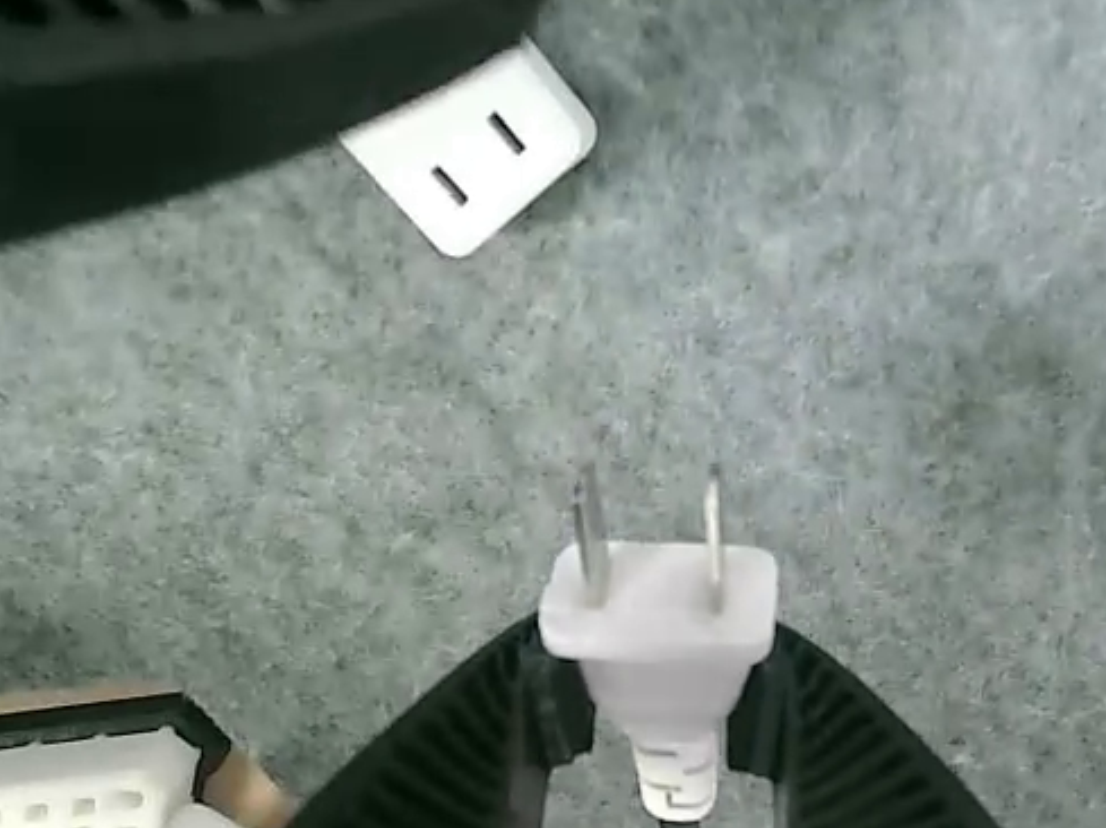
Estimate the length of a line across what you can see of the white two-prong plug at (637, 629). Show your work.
Physical span ~ 2.7 cm
Endpoints: (541, 599), (754, 666)
Span in pixels = sqrt((754 - 541)**2 + (666 - 599)**2) = 223 px
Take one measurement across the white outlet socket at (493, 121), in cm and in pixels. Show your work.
Physical span ~ 3.4 cm
Endpoints: (396, 203), (555, 70)
Span in pixels = sqrt((555 - 396)**2 + (203 - 70)**2) = 207 px
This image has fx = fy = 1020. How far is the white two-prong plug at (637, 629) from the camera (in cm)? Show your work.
Distance from the camera = focal length * physical span / span in pixels = 1020 * 2.7 / 223 = 12.3 cm
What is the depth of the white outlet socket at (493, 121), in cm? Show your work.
Distance from the camera = focal length * physical span / span in pixels = 1020 * 3.4 / 207 = 16.8 cm
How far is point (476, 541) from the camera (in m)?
0.211
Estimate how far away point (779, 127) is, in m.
0.174
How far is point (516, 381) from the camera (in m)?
0.196
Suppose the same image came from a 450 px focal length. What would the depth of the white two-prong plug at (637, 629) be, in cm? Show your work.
Distance from the camera = focal length * physical span / span in pixels = 450 * 2.7 / 223 = 5.4 cm
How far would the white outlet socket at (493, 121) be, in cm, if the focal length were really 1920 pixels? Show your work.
Distance from the camera = focal length * physical span / span in pixels = 1920 * 3.4 / 207 = 31.5 cm
